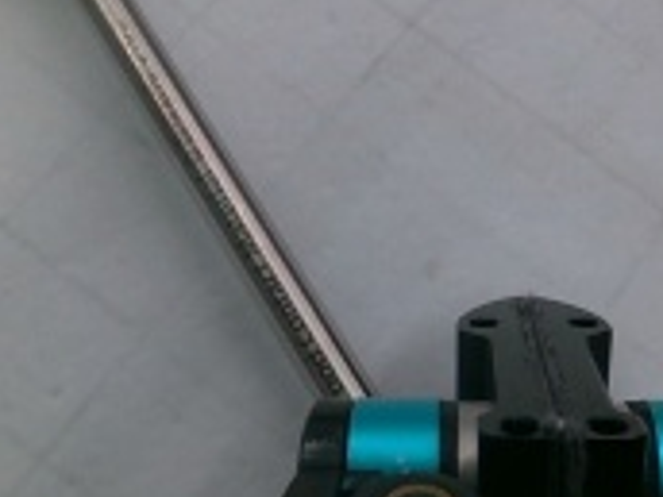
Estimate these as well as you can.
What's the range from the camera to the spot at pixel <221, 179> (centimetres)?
11.8 centimetres

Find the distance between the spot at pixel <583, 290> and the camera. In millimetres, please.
117 millimetres

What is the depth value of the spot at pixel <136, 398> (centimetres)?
11.1 centimetres

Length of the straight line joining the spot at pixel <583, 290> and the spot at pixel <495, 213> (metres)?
0.017 metres

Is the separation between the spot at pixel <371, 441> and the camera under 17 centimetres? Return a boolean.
true

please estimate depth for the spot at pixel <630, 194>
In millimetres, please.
122 millimetres

